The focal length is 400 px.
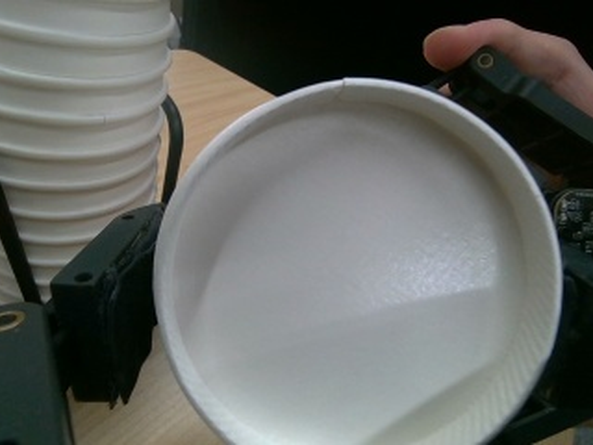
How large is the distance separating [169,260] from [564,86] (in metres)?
0.139

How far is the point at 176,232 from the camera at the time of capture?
75mm

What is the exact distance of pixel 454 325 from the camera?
0.077 metres

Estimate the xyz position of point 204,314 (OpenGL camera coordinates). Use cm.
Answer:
(-1.7, -1.7, -7.5)

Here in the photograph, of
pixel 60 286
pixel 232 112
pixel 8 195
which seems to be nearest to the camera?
pixel 60 286

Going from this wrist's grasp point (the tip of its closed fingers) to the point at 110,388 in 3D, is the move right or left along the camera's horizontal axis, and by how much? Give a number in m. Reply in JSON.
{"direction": "left", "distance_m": 0.037}

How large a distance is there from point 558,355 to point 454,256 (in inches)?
0.98

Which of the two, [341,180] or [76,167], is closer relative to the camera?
[341,180]

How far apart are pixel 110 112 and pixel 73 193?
3.7cm

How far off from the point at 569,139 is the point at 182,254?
116 mm

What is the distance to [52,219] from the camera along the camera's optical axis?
15.6 cm

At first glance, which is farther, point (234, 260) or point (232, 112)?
point (232, 112)

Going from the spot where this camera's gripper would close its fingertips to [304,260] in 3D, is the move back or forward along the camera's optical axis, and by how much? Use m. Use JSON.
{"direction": "back", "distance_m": 0.037}

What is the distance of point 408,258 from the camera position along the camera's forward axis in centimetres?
7.8

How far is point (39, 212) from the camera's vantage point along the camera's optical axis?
15.3 cm

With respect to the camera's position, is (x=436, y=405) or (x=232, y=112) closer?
(x=436, y=405)

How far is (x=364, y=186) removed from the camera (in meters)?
0.077

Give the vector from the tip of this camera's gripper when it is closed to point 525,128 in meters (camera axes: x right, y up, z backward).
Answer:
(0.067, 0.036, -0.013)

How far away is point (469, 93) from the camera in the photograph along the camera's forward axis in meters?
0.130

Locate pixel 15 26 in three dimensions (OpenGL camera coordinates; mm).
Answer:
(-82, 57, -112)

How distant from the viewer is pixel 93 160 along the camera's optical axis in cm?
14.9

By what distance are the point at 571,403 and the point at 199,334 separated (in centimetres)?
7.1

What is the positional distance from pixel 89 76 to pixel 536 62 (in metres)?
0.146

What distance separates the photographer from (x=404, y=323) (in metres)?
0.078

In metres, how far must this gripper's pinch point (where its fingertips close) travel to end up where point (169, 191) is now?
0.113

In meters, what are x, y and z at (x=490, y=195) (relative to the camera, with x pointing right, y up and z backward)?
(0.036, 0.005, -0.076)

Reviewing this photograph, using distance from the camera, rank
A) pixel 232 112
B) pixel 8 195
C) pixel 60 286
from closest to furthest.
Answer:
pixel 60 286 → pixel 8 195 → pixel 232 112
